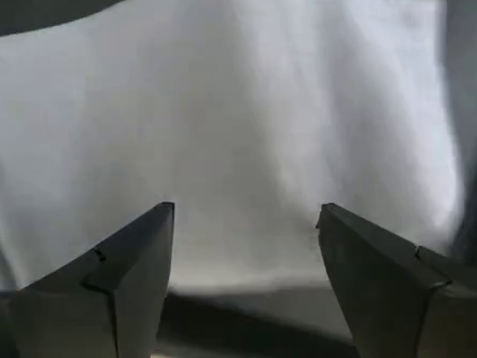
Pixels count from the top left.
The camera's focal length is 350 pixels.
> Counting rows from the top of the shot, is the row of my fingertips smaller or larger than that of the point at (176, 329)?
Smaller.
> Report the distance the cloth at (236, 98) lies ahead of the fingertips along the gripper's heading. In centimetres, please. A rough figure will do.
6 centimetres.
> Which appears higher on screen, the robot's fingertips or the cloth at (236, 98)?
The cloth at (236, 98).
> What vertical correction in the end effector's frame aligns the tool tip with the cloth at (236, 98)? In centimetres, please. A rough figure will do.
3 centimetres up.
